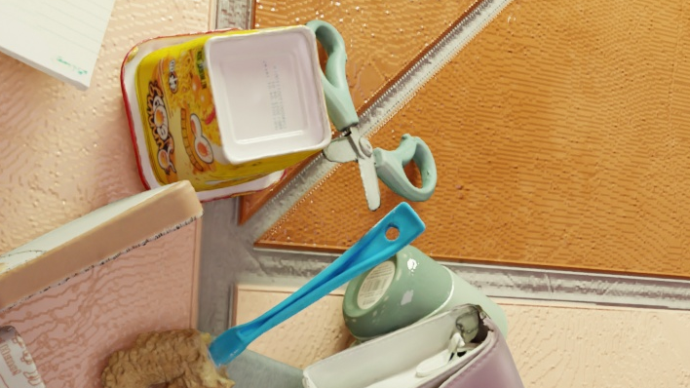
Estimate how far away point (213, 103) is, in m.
0.532
